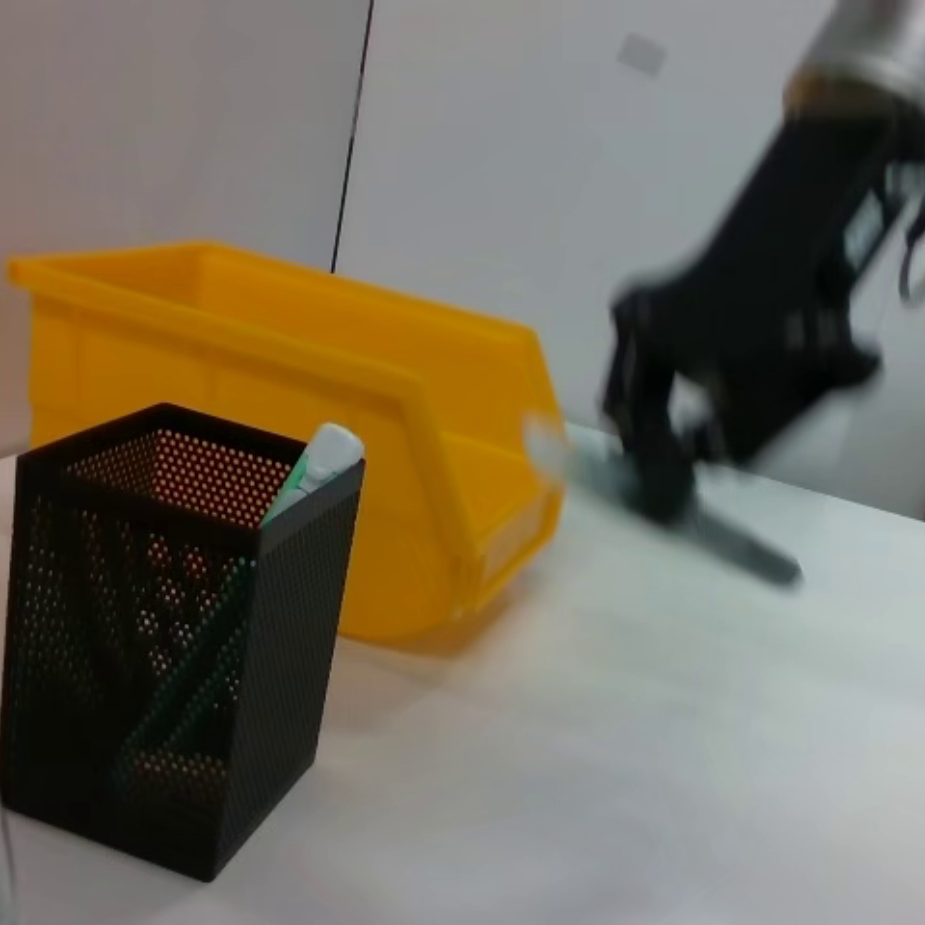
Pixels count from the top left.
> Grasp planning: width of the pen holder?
roughly 97mm
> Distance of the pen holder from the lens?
roughly 312mm
